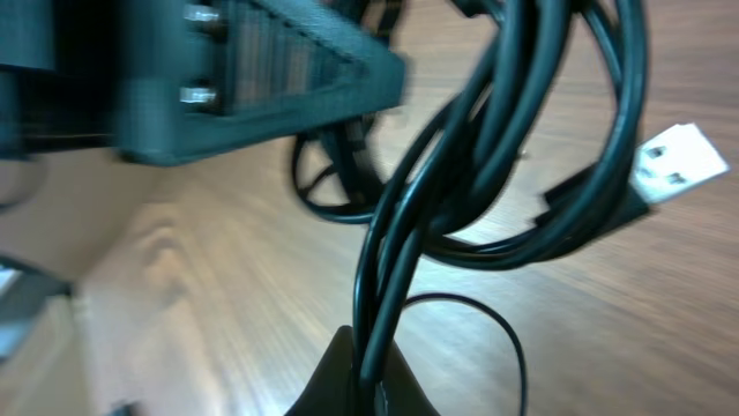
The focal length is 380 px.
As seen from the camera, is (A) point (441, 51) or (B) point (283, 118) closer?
(B) point (283, 118)

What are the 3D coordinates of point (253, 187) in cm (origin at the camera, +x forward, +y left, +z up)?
(52.1, 15.7, 2.7)

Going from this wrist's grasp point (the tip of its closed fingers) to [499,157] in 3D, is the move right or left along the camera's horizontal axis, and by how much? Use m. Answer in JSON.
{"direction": "right", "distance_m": 0.030}

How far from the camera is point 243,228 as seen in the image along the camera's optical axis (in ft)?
1.589

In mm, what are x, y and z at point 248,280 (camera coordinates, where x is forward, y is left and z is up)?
(423, 132, -83)

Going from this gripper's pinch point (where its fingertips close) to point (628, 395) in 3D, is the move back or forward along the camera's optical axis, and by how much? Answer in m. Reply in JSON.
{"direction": "forward", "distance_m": 0.102}

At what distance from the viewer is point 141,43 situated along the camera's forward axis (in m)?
0.091

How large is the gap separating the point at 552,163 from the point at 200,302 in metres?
0.411

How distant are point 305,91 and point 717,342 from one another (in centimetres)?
23.6

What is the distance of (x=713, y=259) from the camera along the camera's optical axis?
0.680 feet

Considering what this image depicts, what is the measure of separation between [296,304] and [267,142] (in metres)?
0.292

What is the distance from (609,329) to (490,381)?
7.7 cm

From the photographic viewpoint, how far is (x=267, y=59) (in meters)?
0.105

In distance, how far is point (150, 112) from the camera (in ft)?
0.309

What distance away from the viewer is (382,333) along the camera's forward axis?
77mm

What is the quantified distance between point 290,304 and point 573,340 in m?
0.246

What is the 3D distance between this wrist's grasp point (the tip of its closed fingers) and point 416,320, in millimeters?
202

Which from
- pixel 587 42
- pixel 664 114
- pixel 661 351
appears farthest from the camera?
pixel 587 42

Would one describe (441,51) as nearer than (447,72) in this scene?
No

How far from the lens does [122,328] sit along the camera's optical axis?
52.5 cm

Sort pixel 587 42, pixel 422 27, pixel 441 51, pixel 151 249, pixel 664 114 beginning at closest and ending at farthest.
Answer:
1. pixel 664 114
2. pixel 587 42
3. pixel 441 51
4. pixel 422 27
5. pixel 151 249

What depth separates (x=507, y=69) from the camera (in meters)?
0.081

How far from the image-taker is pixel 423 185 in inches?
3.43

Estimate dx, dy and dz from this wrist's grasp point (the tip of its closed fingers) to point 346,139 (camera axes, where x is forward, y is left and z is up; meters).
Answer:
(0.031, 0.006, 0.057)

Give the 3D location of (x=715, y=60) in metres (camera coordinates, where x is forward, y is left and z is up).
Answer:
(0.263, -0.247, 0.103)

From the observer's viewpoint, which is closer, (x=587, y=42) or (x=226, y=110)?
(x=226, y=110)

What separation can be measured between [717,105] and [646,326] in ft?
0.524
